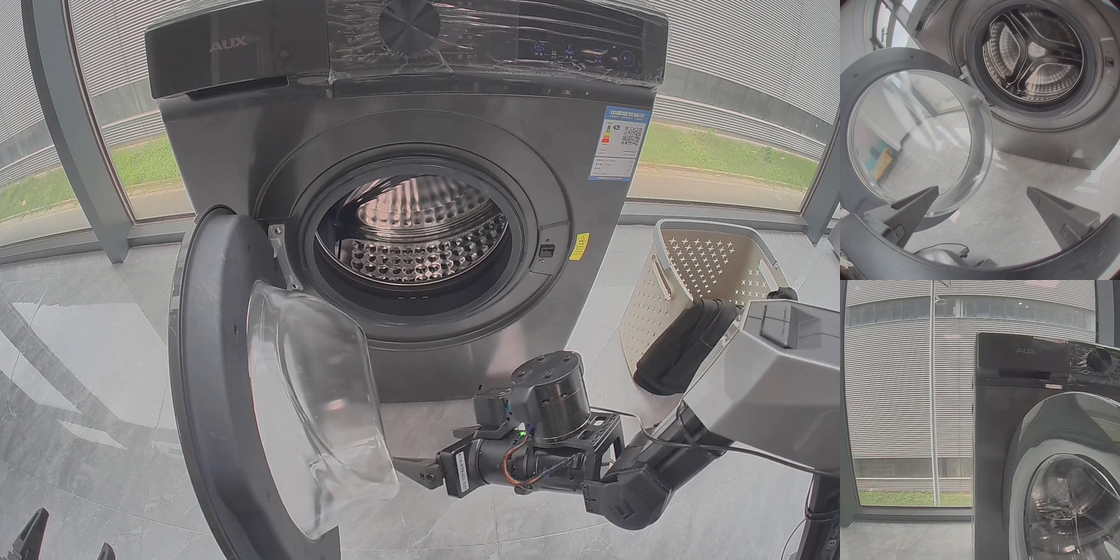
Input: Between the spot at pixel (1047, 282) and the spot at pixel (922, 533), what's the distance?
(a) 362.5 inches
(b) 59.0 inches
(c) 197.9 inches
(d) 108.0 inches
Output: (b) 59.0 inches
Input: How far away from the viewer does the spot at pixel (1042, 283) sit?
(a) 19.8 inches
(b) 29.2 inches
(c) 43.0 inches
Output: (c) 43.0 inches
Input: Of the spot at pixel (922, 533) and the spot at pixel (906, 502), which sits deeper in the scene?
(a) the spot at pixel (906, 502)
(b) the spot at pixel (922, 533)
Output: (a) the spot at pixel (906, 502)
Input: how far apart the spot at pixel (901, 515) and the spot at pixel (1042, 283)
(a) 34.4 inches
(b) 59.1 inches
Output: (b) 59.1 inches
Input: Next, the distance between the spot at pixel (873, 411) and the spot at pixel (1017, 288).
(a) 24.9 inches
(b) 62.0 inches
(c) 15.8 inches
(d) 39.3 inches
Output: (d) 39.3 inches
Input: Is the spot at pixel (1047, 282) at less than 98 inches from the camera?
(a) Yes
(b) No
Output: (a) Yes
Input: What's the camera's distance to the spot at pixel (901, 515)?
(a) 22.1 inches
(b) 11.2 inches
(c) 5.6 inches
(d) 43.7 inches
Output: (d) 43.7 inches
